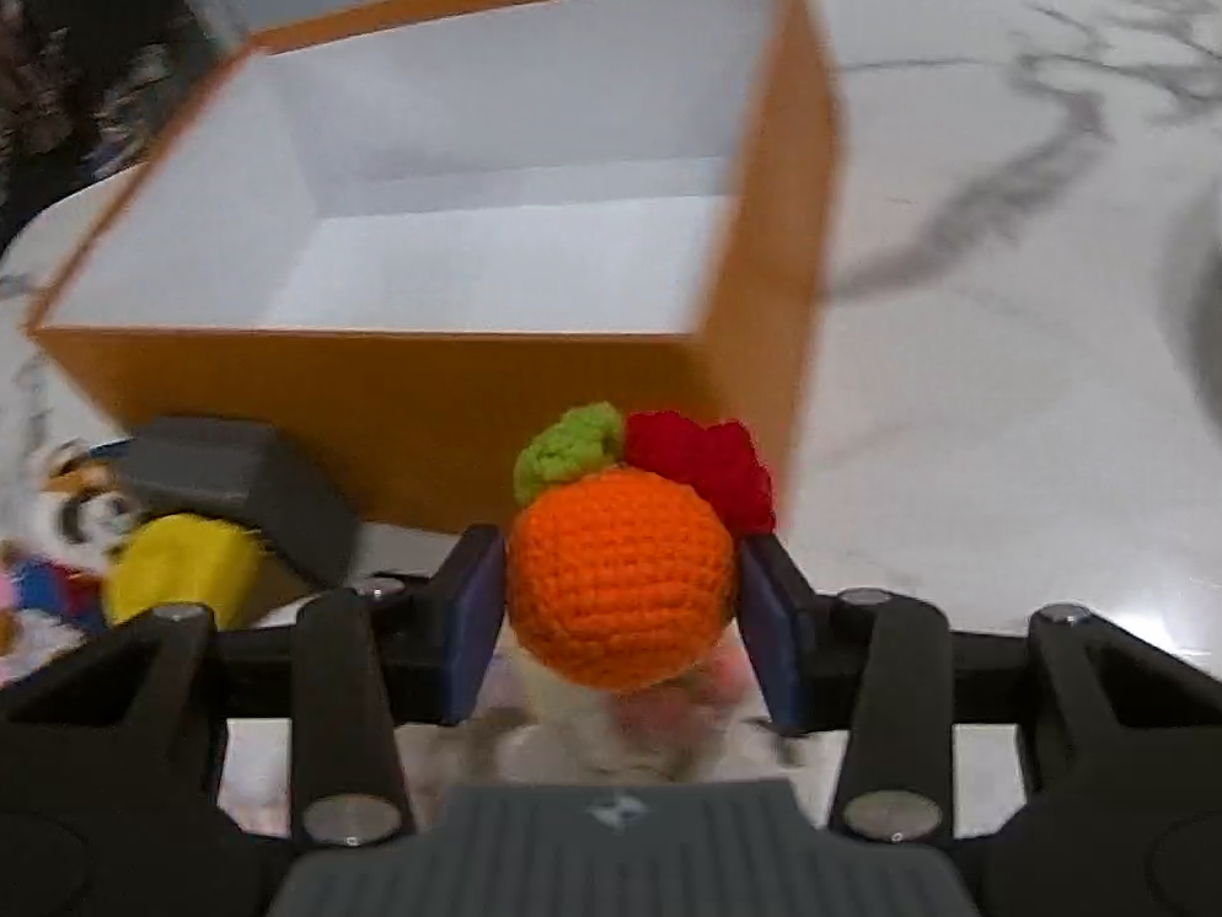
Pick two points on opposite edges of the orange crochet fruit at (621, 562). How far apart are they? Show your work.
Real span ≈ 3.3 cm
Opposite edges: (621, 467), (621, 691)
Apparent span = 691 − 467 = 224 px
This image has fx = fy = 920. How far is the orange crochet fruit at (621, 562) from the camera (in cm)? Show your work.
Distance = focal length × real span / apparent span = 920 × 3.3 / 224 = 13.6 cm
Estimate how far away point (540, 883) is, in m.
0.05
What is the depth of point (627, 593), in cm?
12.3
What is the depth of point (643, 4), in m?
0.38
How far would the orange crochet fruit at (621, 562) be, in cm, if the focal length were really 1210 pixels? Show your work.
Distance = focal length × real span / apparent span = 1210 × 3.3 / 224 = 17.8 cm
